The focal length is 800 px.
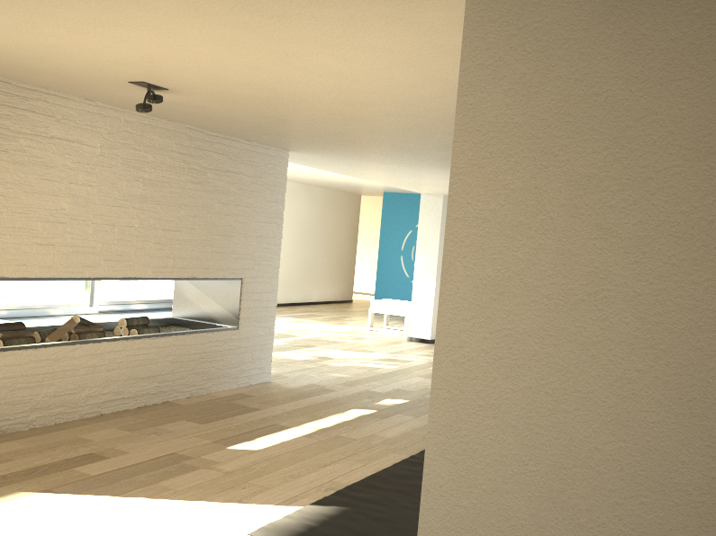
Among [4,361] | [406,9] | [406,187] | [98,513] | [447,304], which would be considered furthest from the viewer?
[406,187]

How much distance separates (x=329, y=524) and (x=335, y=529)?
0.18ft

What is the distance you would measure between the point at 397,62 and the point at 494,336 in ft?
4.67

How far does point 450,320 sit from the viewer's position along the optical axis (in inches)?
85.2

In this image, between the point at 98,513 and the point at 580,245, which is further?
the point at 98,513

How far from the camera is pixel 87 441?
4.48 meters

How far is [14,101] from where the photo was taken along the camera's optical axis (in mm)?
4339

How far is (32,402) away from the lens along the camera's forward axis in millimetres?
4620

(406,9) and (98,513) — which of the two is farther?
(98,513)

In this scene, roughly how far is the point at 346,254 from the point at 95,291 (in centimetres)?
636

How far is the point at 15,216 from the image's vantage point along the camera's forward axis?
4.41m

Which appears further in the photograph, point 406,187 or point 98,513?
point 406,187

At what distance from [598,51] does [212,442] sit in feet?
11.3

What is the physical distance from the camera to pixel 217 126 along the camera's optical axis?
5.50 m

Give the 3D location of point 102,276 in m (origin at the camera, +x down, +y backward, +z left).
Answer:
(0.05, -5.00, 1.60)

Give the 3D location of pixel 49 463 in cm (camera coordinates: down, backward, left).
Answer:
(98, -402, 155)

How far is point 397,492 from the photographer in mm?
3985

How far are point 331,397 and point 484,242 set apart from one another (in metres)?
4.38

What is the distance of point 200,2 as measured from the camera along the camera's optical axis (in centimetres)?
252

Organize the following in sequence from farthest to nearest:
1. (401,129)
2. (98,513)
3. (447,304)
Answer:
(401,129), (98,513), (447,304)

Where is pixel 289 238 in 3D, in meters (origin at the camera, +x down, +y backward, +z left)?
(-0.51, -14.06, 1.20)

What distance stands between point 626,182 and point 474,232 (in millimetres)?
409

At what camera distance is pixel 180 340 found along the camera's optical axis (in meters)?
5.72
